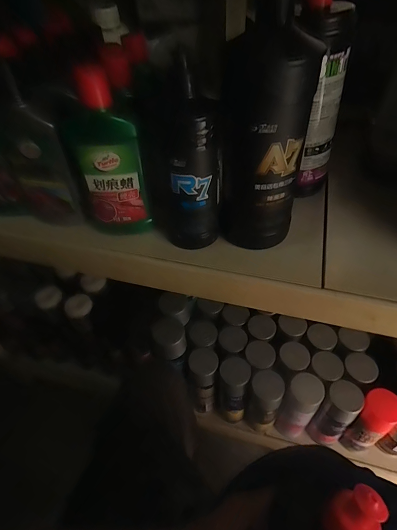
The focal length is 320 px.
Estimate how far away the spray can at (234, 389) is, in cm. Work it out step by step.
Edge pixels: (235, 356), (234, 422)
True span ≈ 14.4 cm
Apparent span = √((235 - 234)² + (422 - 356)²) = 66 px
Distance from the camera = focal length × true span / apparent span = 320 × 14.4 / 66 = 69.8 cm
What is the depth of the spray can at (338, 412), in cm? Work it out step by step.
Edge pixels: (353, 383), (320, 444)
True span ≈ 14.1 cm
Apparent span = √((353 - 320)² + (444 - 383)²) = 69 px
Distance from the camera = focal length × true span / apparent span = 320 × 14.1 / 69 = 65.4 cm
